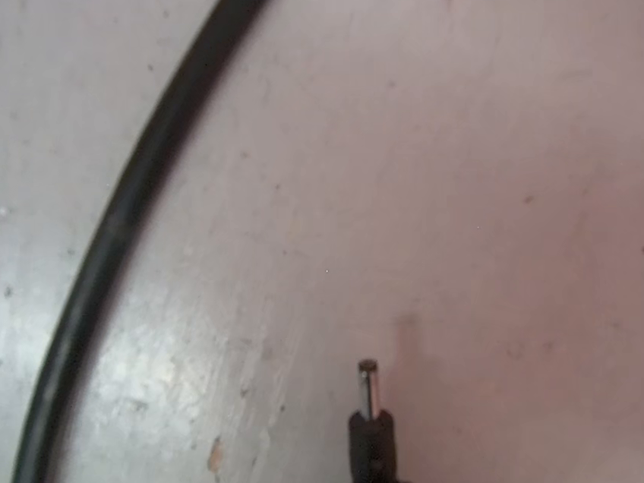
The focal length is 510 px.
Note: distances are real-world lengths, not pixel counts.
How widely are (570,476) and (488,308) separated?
39 mm

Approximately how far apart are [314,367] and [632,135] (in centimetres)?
6.9

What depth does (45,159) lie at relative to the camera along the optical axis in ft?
0.295

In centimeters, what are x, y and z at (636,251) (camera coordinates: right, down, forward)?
(5.8, 0.2, 8.9)

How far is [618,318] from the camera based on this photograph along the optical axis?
92mm

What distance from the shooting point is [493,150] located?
0.086 m

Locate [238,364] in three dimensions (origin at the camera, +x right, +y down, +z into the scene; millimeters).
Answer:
(-15, 21, 98)

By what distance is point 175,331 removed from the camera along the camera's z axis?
0.097m

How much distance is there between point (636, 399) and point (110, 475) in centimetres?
10.3

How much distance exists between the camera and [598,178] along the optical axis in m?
0.086

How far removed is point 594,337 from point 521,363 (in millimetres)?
15

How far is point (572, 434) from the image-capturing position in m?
0.098

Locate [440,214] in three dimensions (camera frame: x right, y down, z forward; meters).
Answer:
(0.021, -0.005, 0.089)

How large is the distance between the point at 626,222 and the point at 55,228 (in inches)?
3.96

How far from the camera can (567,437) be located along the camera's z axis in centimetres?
9.9

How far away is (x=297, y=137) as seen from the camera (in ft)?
0.285

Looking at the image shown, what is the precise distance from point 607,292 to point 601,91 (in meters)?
0.035

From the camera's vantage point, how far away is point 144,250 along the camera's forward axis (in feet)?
0.305
